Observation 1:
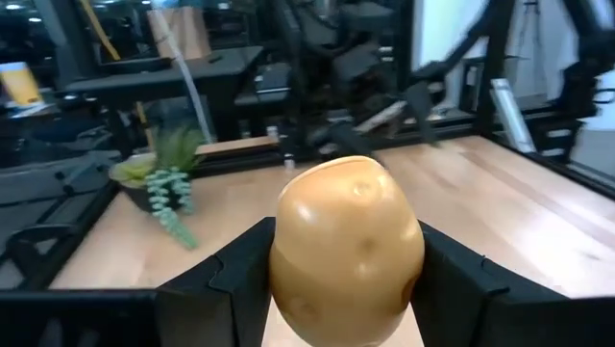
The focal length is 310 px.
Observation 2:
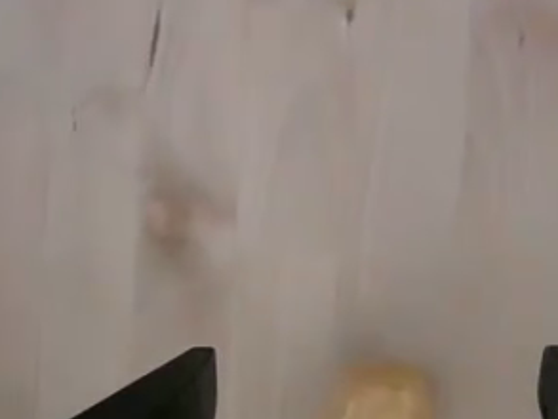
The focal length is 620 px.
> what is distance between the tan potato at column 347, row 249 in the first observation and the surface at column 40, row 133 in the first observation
119.8 inches
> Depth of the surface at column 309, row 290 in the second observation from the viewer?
9.1 inches
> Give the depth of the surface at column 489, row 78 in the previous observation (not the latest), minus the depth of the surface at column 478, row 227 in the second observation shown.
14.7 inches
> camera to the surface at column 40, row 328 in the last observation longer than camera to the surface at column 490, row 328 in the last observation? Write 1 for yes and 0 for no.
1
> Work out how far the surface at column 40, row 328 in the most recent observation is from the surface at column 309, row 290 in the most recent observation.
4.6 inches
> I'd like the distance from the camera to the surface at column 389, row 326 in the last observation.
8.7 inches
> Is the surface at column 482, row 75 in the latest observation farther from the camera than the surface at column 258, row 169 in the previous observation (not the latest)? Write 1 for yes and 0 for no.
0
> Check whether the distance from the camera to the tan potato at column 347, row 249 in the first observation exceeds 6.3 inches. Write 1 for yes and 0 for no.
0
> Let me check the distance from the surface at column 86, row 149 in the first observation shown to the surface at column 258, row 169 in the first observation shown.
105.2 inches
